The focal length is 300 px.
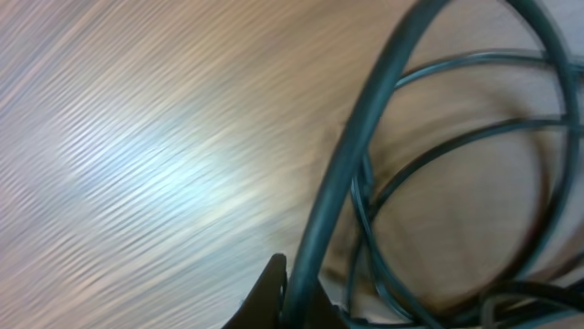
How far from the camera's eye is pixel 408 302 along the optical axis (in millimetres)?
117

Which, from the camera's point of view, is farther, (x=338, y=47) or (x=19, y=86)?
(x=19, y=86)

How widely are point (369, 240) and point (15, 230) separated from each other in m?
0.169

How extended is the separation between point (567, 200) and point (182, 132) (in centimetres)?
14.7

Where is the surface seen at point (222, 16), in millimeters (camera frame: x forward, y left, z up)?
(112, 27, 56)

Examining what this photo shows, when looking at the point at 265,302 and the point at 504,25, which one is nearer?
the point at 265,302

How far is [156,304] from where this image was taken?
139mm

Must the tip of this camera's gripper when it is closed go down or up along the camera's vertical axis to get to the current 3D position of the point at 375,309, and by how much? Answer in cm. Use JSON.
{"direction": "down", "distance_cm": 2.6}

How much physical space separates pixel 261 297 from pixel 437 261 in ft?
0.265

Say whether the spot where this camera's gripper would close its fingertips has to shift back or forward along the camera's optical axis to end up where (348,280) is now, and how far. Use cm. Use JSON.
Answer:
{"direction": "forward", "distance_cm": 2.5}

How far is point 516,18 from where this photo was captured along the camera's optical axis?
0.097m

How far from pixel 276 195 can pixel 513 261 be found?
93 mm

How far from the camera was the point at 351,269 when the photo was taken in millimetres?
119

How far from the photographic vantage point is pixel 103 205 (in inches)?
5.27

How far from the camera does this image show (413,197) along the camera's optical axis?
11.2 cm

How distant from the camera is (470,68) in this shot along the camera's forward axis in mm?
102

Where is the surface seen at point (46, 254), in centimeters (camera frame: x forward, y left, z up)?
(14.4, 12.1, -4.4)

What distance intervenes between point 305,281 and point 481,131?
82 mm

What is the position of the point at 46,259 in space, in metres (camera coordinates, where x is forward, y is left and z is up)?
(0.145, 0.122, -0.046)

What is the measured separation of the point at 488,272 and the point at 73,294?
0.619 feet

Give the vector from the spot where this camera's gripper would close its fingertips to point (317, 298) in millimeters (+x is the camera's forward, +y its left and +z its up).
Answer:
(-30, -6, 4)

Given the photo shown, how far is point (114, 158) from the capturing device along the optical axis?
0.129 m

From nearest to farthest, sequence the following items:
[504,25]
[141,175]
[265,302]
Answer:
[265,302] → [504,25] → [141,175]

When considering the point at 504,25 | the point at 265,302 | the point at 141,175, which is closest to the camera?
the point at 265,302

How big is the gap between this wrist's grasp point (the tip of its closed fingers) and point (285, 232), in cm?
2.8

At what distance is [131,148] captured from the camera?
12.7 cm

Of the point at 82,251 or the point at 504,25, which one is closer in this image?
the point at 504,25
